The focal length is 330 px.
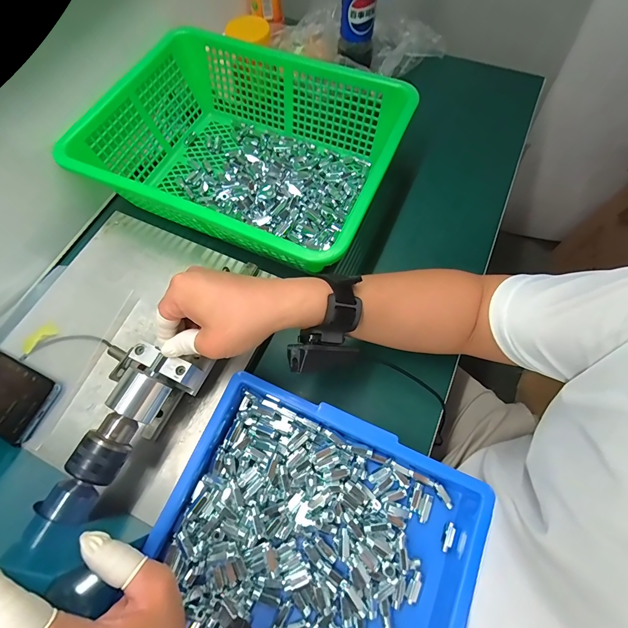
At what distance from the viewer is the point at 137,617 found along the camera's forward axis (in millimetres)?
212

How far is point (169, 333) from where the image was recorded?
308mm

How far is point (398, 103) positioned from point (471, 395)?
476 mm

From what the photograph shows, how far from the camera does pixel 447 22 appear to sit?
2.436 ft

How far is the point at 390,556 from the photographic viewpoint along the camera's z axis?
1.058 feet

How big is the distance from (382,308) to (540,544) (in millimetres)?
215

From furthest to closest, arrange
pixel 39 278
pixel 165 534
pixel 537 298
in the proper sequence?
1. pixel 39 278
2. pixel 165 534
3. pixel 537 298

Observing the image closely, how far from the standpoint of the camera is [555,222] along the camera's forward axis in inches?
48.77

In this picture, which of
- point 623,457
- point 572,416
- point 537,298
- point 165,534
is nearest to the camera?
point 623,457

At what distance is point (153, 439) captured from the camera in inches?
14.19

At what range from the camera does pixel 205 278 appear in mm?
279

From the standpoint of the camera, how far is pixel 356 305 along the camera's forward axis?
30.4 cm

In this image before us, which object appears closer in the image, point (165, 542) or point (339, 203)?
point (165, 542)

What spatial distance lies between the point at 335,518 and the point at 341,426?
9.5 centimetres

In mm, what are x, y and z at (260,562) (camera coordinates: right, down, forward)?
(-54, 249, 333)

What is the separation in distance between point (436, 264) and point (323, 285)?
114.2 cm

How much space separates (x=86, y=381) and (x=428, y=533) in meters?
0.412

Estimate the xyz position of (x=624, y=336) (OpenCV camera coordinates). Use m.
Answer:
(0.208, 0.015, 0.223)

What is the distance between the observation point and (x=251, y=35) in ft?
1.757

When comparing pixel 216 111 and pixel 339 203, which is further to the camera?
pixel 216 111

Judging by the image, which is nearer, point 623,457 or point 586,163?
point 623,457

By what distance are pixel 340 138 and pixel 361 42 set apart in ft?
0.707

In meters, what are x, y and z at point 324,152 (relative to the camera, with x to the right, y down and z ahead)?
(0.017, -0.266, 0.548)
